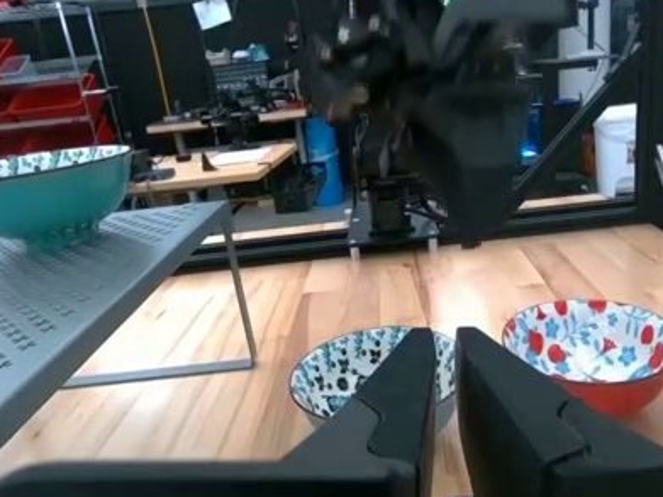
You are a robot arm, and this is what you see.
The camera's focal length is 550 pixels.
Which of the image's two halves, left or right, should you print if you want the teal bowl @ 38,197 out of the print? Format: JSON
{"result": "right"}
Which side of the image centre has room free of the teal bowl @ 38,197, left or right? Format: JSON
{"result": "right"}
